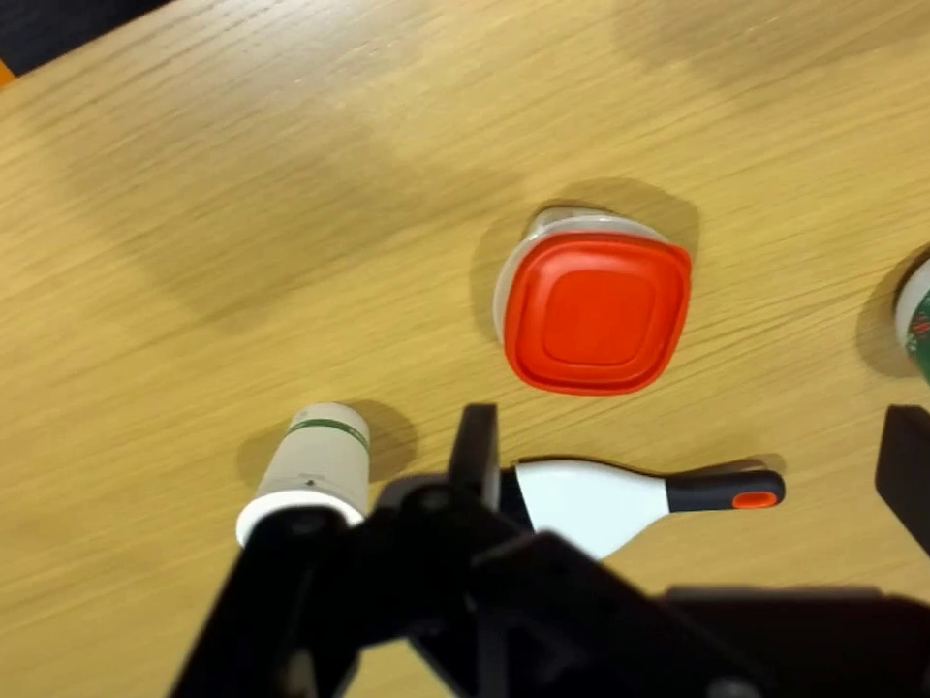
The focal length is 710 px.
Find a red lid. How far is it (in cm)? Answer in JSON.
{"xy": [601, 282], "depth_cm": 44.7}
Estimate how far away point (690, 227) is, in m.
0.514
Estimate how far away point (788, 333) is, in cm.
58.3
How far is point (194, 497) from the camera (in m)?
0.597
